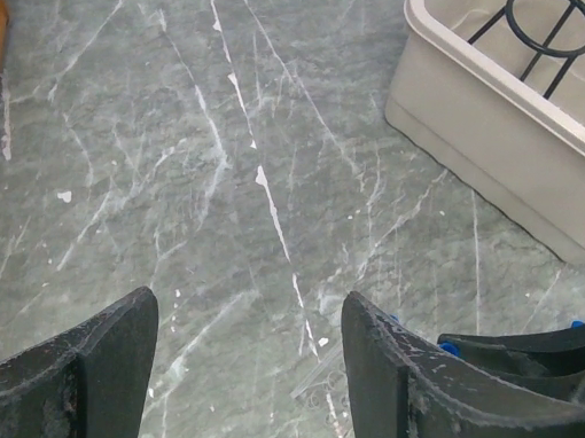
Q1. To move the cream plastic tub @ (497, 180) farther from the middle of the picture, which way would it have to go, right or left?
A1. right

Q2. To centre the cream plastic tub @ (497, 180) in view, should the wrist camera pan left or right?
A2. right

